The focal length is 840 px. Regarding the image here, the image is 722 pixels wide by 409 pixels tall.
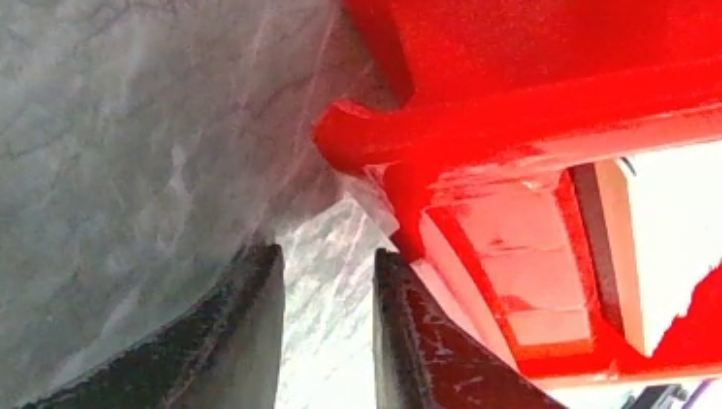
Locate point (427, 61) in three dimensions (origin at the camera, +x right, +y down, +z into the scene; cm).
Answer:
(0.9, -2.0, 11.3)

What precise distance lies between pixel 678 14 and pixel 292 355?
0.106m

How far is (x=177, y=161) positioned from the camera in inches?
4.82

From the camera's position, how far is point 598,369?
0.183 metres

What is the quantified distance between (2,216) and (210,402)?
1.53 inches

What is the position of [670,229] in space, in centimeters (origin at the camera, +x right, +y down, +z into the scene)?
(5.4, 0.4, 14.6)

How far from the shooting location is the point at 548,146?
10.0 cm

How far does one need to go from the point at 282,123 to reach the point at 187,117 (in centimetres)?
2.1

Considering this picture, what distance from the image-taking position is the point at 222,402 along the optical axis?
0.093 meters

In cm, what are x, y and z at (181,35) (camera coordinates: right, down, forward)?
(-2.4, -2.3, 11.1)

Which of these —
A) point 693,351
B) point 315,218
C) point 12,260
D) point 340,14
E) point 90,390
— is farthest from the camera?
point 693,351

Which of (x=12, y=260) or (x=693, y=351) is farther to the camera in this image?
(x=693, y=351)

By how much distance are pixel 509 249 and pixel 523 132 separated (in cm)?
4.5

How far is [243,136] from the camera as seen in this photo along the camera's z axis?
0.429 feet

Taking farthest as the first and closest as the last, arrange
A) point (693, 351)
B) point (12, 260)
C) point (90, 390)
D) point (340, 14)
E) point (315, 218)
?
point (693, 351) > point (315, 218) > point (340, 14) > point (12, 260) > point (90, 390)

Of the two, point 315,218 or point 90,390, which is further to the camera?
point 315,218

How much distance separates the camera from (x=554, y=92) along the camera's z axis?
0.100m

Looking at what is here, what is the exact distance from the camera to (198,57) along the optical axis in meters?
0.115

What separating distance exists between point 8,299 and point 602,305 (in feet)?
0.354

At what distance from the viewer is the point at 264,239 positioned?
14.8 cm

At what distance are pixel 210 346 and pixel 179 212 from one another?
0.036 metres

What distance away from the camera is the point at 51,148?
10.4 cm
